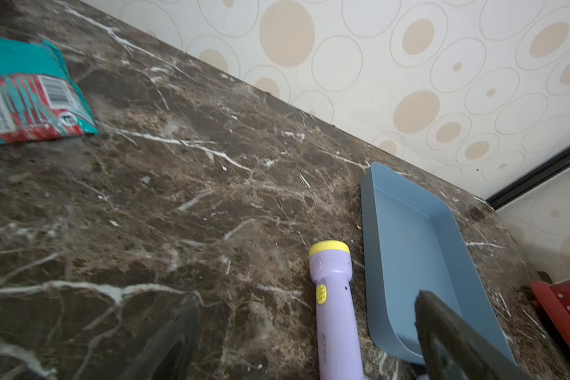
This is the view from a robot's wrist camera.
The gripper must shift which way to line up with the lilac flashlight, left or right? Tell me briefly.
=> Looks like right.
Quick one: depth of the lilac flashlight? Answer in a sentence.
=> I'd estimate 21.0cm.
